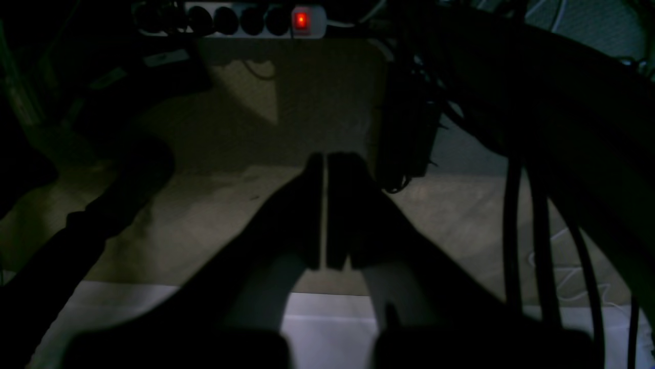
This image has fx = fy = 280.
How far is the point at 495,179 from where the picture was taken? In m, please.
Somewhere near 0.741 m.
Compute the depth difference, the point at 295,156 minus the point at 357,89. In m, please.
Roughly 0.111 m farther from the camera.
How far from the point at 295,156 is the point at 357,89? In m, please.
Just about 0.230 m.
